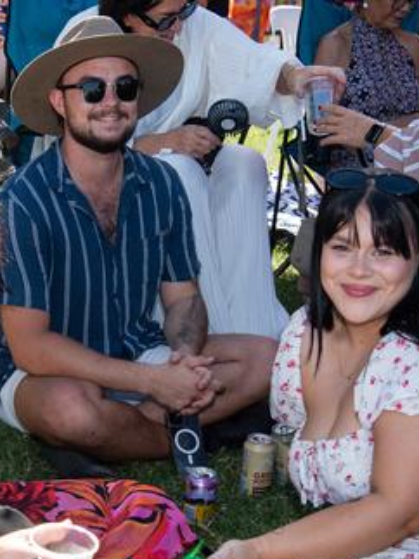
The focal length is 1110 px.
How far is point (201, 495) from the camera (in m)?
3.336
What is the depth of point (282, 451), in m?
3.588
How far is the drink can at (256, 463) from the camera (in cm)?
352.1
